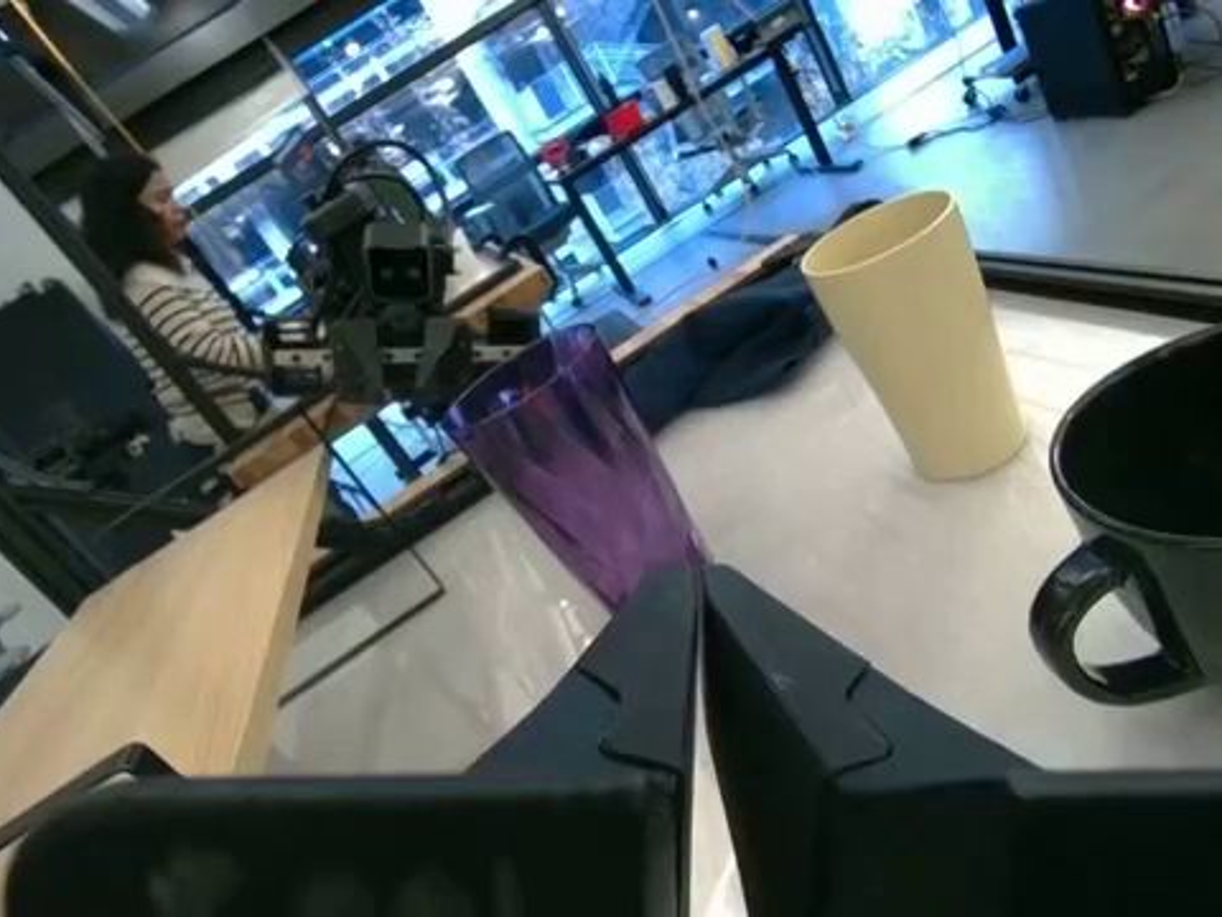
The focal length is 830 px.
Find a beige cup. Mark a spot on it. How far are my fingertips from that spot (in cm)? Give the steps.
Where the fingertips would meet: pixel (718, 600), depth ≈ 10.9 cm
Beige cup: pixel (889, 268), depth ≈ 37.2 cm
Forward = object depth - fingertip depth = 37.2 - 10.9 = 26.3 cm
Right of the fingertips ≈ 10.3 cm
Down from the fingertips ≈ -10.4 cm
Distance = √(forward² + right² + down²) = √(26.3² + 10.3² + (-10.4)²) = 30.1 cm
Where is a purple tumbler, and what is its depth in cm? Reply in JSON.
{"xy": [546, 429], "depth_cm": 37.7}
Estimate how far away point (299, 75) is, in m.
3.786
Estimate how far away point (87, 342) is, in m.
1.952
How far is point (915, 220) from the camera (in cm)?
40.9
